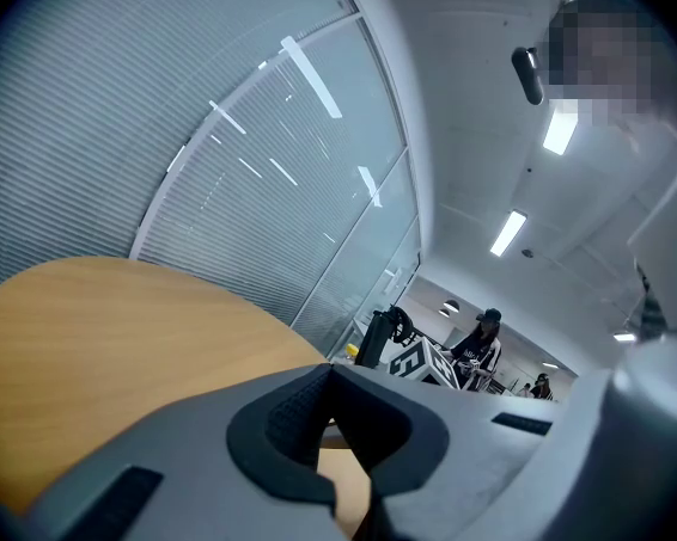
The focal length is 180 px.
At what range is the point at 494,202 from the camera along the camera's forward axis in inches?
92.91

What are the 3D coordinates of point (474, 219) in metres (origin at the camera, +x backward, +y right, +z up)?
(-2.945, 2.574, 0.993)

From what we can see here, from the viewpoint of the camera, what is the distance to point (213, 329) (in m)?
0.456

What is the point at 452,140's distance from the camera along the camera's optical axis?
200.0 centimetres

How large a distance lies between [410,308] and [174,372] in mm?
4815

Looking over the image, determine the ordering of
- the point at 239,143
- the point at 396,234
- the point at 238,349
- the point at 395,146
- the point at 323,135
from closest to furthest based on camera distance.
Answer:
the point at 238,349, the point at 239,143, the point at 323,135, the point at 395,146, the point at 396,234

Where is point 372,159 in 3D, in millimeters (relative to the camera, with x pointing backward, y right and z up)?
(-1197, 250, 809)

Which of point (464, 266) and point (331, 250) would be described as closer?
point (331, 250)

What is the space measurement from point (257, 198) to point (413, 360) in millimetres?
848

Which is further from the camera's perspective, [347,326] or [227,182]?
[347,326]

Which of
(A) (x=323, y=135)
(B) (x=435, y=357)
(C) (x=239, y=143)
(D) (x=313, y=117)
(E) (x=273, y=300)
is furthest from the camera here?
(E) (x=273, y=300)

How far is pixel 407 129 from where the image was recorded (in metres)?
1.267

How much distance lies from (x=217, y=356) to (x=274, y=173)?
0.769m

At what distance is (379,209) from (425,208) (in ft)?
4.020

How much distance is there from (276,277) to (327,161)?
740mm

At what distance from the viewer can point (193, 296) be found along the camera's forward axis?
526 mm

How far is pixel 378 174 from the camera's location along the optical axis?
1332mm

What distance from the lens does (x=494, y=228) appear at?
2.757m

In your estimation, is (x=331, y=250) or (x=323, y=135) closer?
(x=323, y=135)

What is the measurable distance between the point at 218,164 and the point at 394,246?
201.2cm

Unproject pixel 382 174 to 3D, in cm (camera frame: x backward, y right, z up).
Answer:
(-136.8, 35.7, 78.1)

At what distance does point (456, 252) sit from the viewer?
3.883 m

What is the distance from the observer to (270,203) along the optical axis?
2.680 ft
